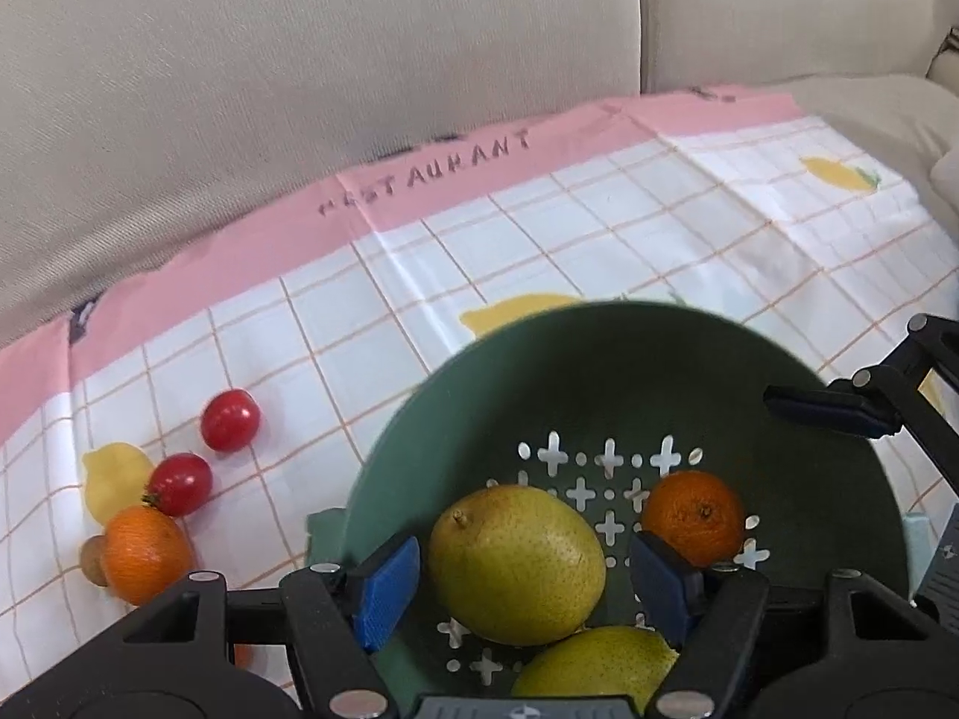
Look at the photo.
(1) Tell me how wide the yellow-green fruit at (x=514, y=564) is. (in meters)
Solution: About 0.060 m
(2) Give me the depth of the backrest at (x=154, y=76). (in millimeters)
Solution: About 271 mm
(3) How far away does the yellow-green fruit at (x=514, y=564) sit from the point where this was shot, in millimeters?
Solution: About 170 mm
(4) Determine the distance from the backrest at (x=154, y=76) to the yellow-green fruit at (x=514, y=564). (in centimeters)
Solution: About 39.4 cm
